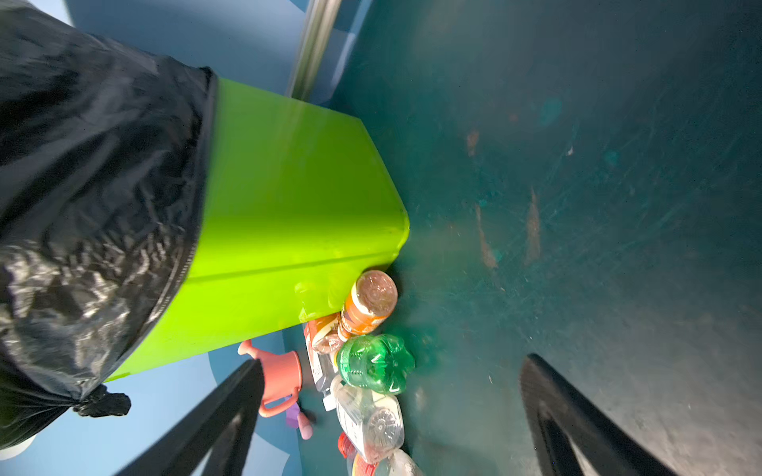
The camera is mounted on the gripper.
**If the gripper travels 9 centimeters the way it's pointing, do its fingertips pass the point level with the green bottle located at column 374, row 359? (yes/no)**
no

**From the gripper's fingertips, is the orange bottle located at column 371, row 301 farther than 50 centimeters away in a straight line? (yes/no)**
no

